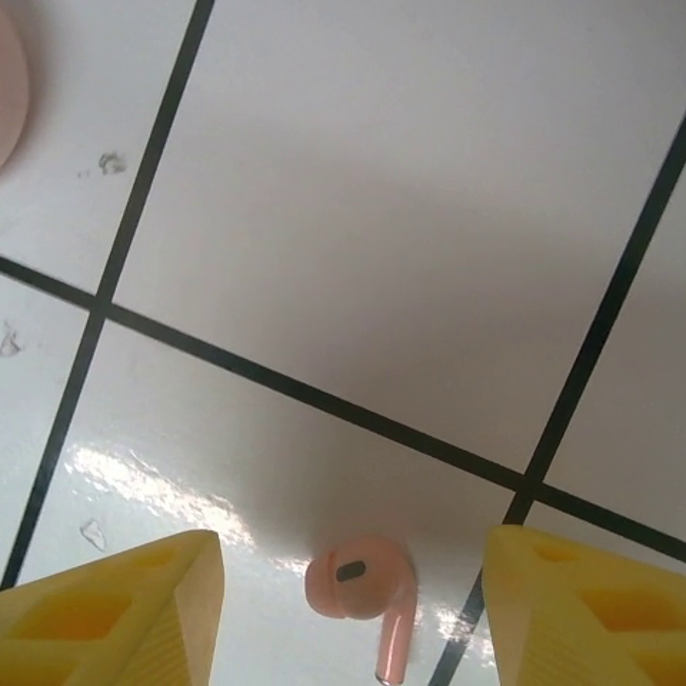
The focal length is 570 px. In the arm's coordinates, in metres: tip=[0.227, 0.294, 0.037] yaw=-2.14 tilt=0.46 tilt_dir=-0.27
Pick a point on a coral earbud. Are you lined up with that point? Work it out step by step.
Coral earbud: pixel (363, 583)
Going straight down, the gripper lands at: (369, 506)
Offset right in the image ≈ -0.001 m
Offset up in the image ≈ -0.017 m
Image right, in the arm's axes = (cos(yaw), sin(yaw)) = (cos(-2.14), sin(-2.14)) = (-0.539, -0.842)
Image up, in the arm's axes = (-sin(yaw), cos(yaw)) = (0.842, -0.539)
Move = offset right × image right + offset up × image up = -0.001 × (-0.539, -0.842) + (-0.017) × (0.842, -0.539) = (-0.014, 0.010) m
Goal = tip + move = (0.227, 0.294) + (-0.014, 0.010) = (0.213, 0.304) m
Distance to move = √((-0.014)² + 0.010²) = 0.017 m
Lined up (within 0.02 m)? 0.017 < 0.02, so yes
